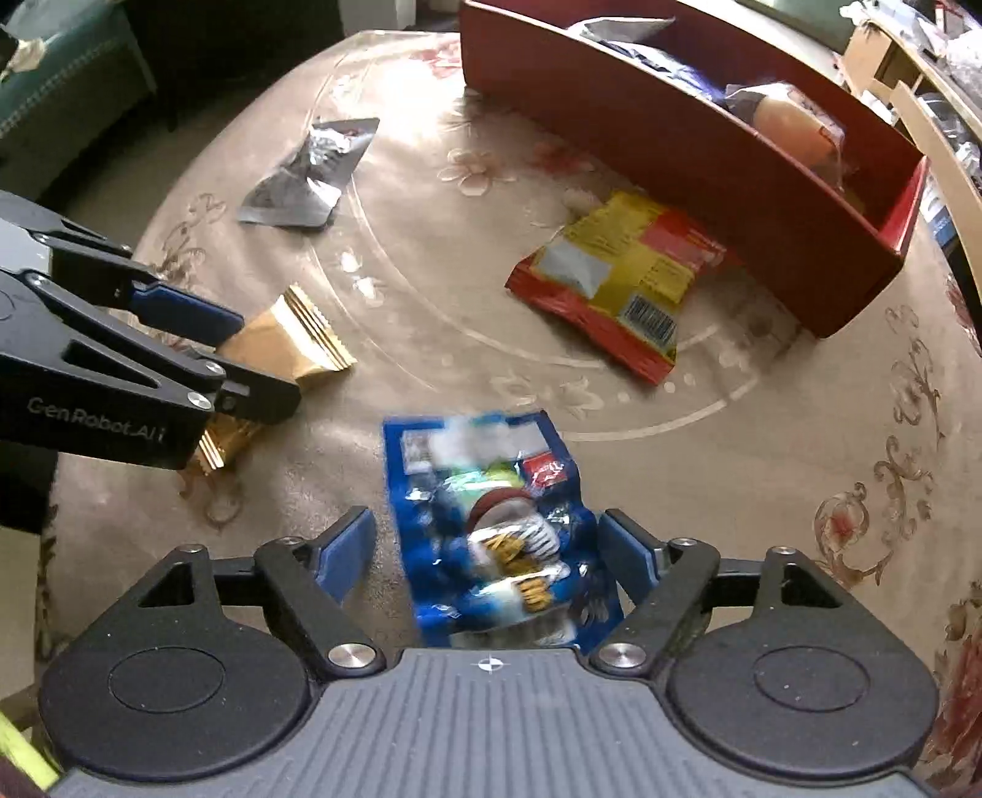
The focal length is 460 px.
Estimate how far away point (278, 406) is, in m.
0.147
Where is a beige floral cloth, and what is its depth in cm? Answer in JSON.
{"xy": [840, 447], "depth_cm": 16.3}
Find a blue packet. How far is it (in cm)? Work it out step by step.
Pixel: (502, 566)
Opposite edges: (401, 553), (592, 513)
Span in the image = sqrt((592 - 401)**2 + (553 - 513)**2) = 195 px
Physical span ~ 5.7 cm
Depth = focal length * physical span / span in the image = 460 * 5.7 / 195 = 13.4 cm
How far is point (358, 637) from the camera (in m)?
0.062
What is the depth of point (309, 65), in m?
0.284
